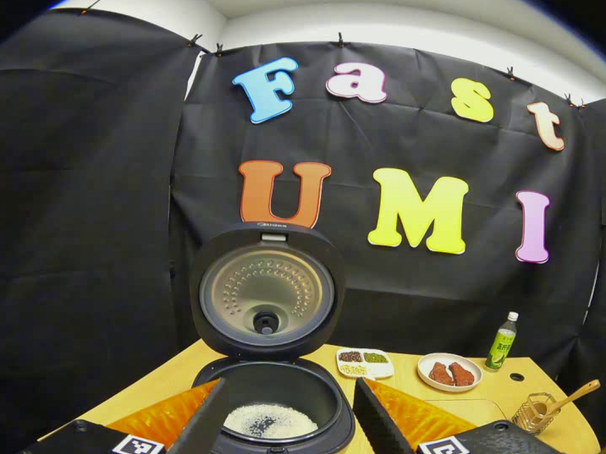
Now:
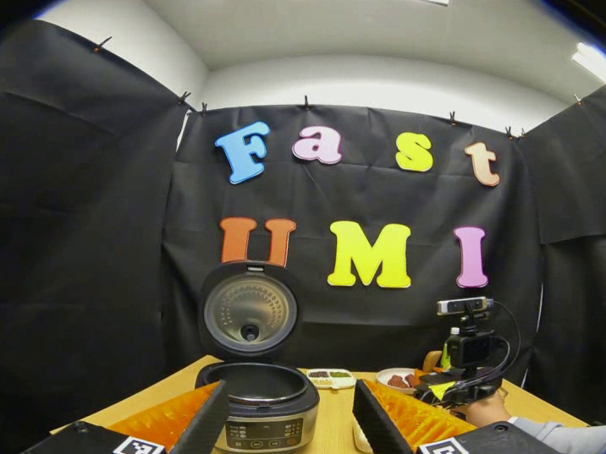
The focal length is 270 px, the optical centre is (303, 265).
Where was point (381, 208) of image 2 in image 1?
[434, 157]
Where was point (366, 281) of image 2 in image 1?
[414, 243]
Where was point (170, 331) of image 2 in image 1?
[181, 295]
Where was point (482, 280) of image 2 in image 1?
[542, 255]
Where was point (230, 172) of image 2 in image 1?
[251, 111]
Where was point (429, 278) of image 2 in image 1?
[486, 246]
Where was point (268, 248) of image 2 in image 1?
[297, 198]
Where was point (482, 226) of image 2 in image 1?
[547, 193]
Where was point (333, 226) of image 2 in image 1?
[376, 173]
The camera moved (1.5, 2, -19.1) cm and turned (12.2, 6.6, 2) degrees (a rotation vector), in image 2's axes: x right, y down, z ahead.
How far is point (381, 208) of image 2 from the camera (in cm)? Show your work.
Same point in image 1: (434, 157)
Lens distortion: too large to triangulate
Estimated depth ≈ 112.7 cm
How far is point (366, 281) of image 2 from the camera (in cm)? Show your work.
Same point in image 1: (414, 243)
Lens distortion: too large to triangulate
Estimated depth ≈ 108.9 cm
